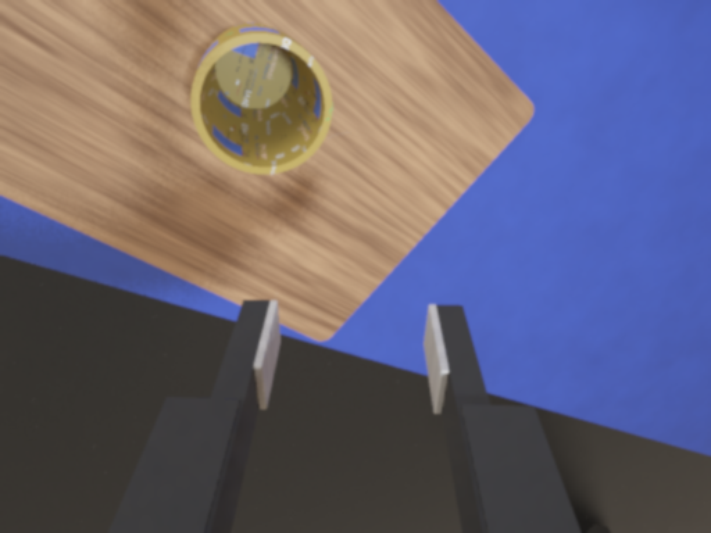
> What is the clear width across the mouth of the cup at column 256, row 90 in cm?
About 6.6 centimeters
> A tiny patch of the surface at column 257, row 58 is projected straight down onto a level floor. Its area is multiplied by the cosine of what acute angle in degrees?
About 0 deg
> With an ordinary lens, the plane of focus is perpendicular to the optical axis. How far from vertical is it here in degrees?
About 54 deg
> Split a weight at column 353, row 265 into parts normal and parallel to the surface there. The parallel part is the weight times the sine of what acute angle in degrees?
About 0 deg
